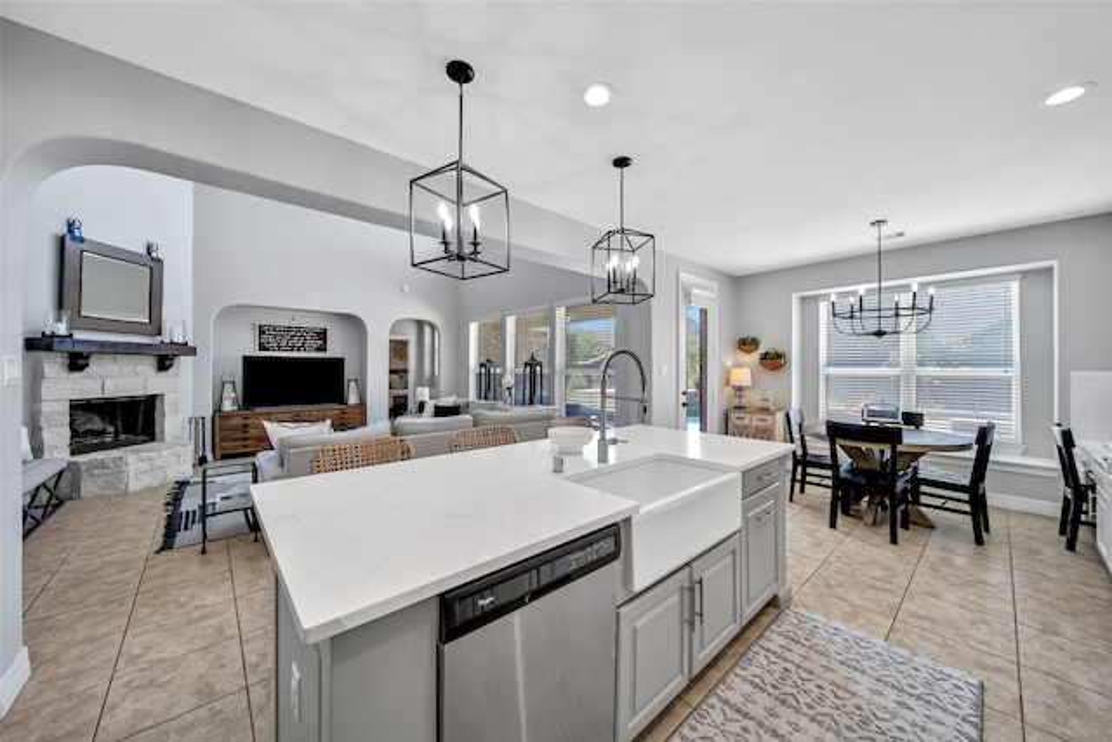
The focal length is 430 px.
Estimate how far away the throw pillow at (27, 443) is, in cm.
356.6
